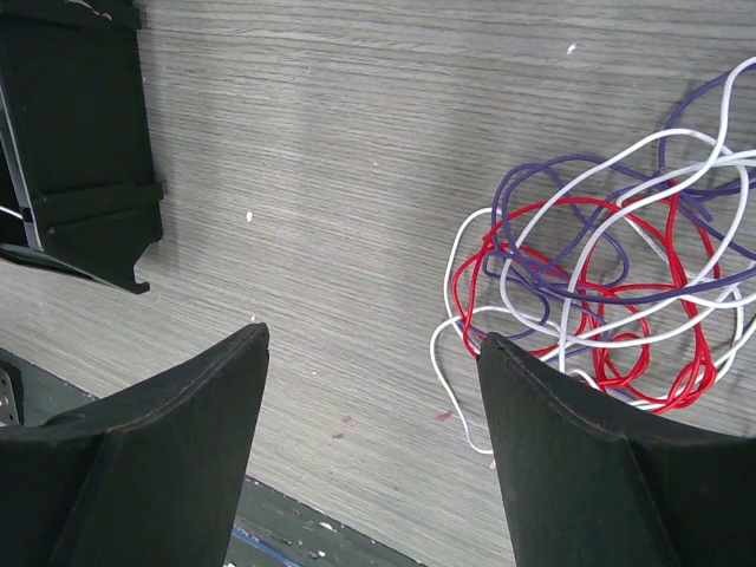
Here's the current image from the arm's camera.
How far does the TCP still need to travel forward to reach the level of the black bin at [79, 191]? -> About 3.7 inches along the axis.
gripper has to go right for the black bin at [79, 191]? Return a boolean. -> false
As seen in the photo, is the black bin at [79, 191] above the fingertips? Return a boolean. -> True.
